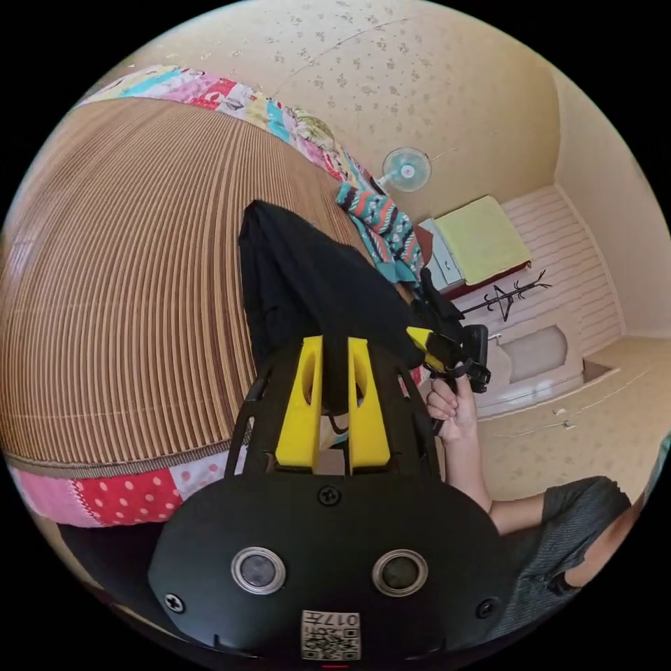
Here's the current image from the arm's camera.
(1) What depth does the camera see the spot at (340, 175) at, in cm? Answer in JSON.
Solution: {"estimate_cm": 77.3}
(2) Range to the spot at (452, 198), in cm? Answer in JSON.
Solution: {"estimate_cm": 167.7}
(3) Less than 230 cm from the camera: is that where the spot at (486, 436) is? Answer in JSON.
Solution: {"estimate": true}
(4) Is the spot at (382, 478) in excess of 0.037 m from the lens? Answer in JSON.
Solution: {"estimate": true}
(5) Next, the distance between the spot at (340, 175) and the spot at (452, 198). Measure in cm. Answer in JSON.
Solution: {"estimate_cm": 180.0}
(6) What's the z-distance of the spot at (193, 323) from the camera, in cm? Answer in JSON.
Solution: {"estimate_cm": 17.5}
